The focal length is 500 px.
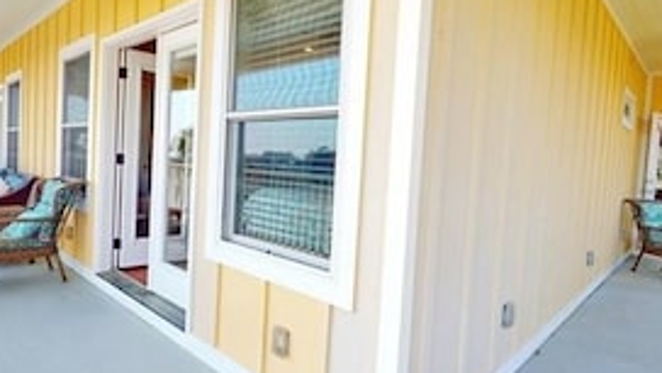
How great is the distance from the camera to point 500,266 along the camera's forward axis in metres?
2.65

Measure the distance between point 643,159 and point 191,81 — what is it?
6291 mm

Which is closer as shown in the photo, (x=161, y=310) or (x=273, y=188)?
(x=273, y=188)

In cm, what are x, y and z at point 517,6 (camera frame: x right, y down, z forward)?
(88, -89, 255)

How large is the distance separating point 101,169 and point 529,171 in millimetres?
3182

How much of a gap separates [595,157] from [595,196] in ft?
1.23

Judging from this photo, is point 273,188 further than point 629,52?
No

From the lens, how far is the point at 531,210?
299 cm

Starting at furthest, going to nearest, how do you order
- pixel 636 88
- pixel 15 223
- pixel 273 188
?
pixel 636 88 → pixel 15 223 → pixel 273 188

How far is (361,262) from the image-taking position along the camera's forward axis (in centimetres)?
194

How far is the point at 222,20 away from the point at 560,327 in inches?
126

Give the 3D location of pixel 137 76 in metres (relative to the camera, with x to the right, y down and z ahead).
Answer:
(-1.70, -0.95, 4.06)

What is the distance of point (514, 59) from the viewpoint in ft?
8.43

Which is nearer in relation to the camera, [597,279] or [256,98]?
[256,98]

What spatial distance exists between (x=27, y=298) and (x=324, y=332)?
106 inches

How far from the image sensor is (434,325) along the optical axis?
2.06 meters

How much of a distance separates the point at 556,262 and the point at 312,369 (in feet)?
7.27

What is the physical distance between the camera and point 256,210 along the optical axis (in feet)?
8.29

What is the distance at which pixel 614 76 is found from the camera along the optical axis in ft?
16.2

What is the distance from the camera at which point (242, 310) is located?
8.08 ft

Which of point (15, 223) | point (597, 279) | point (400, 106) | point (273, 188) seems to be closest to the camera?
point (400, 106)

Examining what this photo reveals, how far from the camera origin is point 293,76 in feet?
7.53

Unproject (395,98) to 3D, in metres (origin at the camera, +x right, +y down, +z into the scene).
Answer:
(0.21, -0.32, 1.81)
